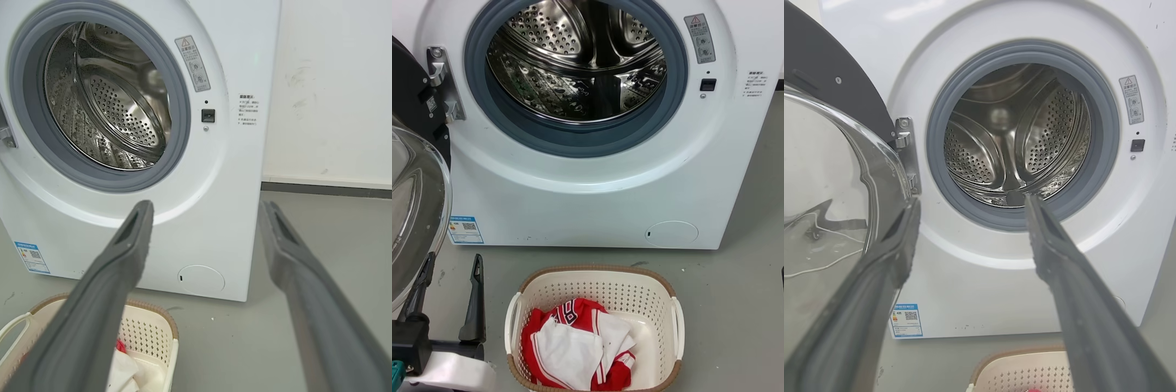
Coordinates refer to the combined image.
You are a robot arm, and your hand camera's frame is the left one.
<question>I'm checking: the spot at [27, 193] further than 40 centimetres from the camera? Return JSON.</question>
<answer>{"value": true}</answer>
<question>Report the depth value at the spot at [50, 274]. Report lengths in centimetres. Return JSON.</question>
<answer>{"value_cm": 75.0}</answer>
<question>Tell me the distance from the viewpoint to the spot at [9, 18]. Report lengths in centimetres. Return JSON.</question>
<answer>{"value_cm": 43.0}</answer>
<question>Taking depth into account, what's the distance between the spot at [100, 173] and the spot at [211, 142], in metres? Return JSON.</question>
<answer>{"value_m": 0.269}</answer>
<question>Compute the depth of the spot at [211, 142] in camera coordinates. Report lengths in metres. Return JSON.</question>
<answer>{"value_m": 0.473}</answer>
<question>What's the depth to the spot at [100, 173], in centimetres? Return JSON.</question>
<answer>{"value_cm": 59.5}</answer>
